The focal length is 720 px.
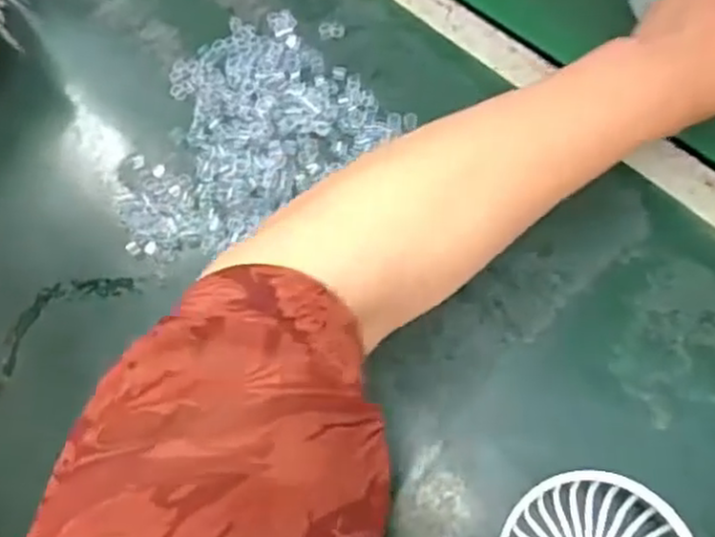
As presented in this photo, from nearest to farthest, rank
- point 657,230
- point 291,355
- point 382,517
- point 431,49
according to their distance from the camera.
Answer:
1. point 291,355
2. point 382,517
3. point 657,230
4. point 431,49

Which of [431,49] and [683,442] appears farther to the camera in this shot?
[431,49]

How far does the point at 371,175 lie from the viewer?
11.48 inches

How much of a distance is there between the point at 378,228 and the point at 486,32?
0.25 meters

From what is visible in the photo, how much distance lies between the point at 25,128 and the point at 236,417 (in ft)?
1.16

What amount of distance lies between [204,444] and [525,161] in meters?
0.18

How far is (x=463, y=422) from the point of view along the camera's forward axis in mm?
388

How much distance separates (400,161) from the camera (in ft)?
0.96

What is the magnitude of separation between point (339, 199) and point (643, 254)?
0.687ft

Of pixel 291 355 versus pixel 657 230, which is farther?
pixel 657 230

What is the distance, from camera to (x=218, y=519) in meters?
0.21

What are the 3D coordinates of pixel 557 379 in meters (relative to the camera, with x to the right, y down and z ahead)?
(0.107, 0.058, 0.386)

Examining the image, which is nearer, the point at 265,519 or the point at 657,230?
the point at 265,519

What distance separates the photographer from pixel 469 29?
1.575ft

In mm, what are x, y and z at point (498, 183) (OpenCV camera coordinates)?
(62, -38, 311)

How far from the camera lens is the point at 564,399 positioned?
381 mm

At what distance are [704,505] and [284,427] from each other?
0.23m

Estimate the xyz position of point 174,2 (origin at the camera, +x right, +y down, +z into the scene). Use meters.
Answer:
(-0.133, -0.194, 0.515)

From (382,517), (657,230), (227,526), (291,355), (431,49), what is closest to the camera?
(227,526)

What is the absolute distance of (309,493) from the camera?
228mm

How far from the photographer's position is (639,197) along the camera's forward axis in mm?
418

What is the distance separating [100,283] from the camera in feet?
1.44

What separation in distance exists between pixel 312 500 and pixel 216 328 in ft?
0.20
